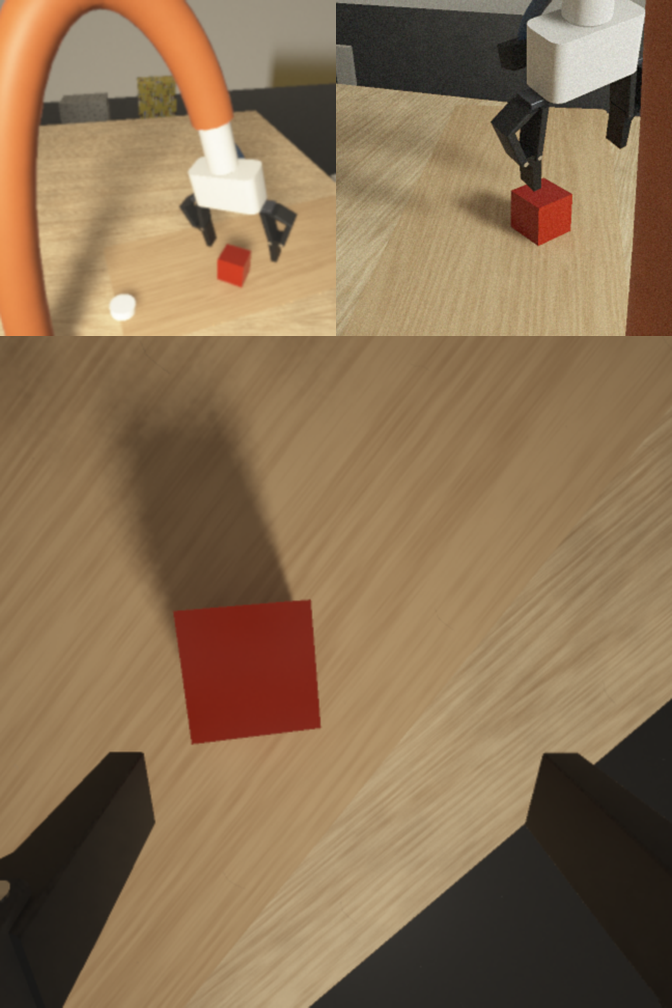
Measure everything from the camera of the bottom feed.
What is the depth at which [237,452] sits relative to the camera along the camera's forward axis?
15.6cm

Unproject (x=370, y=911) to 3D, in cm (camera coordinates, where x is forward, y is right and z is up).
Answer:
(20.5, 1.7, -12.5)

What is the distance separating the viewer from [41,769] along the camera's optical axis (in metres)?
0.156

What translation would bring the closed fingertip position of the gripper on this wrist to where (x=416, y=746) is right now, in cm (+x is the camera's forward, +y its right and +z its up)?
(9.8, 3.8, -0.7)

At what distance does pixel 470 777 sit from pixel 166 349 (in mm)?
232

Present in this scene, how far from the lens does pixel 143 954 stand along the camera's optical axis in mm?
180

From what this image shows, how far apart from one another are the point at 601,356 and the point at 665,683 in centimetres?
16.3

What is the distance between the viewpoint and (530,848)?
1.315 meters

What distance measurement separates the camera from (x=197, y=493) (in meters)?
0.155

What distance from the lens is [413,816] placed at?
20.2 cm

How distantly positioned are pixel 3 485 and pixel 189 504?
7.0cm

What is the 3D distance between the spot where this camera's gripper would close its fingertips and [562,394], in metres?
0.204

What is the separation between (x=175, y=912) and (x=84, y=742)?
94mm

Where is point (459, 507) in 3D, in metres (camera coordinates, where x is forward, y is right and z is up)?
(0.182, 0.056, 0.075)

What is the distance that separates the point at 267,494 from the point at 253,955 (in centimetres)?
22.2

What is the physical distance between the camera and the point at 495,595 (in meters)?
0.193

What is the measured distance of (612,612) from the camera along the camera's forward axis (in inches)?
8.26

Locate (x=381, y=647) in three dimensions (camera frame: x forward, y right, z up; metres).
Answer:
(0.184, 0.021, 0.012)

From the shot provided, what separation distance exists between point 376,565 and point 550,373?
0.114 meters

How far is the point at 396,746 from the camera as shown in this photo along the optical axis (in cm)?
19.4
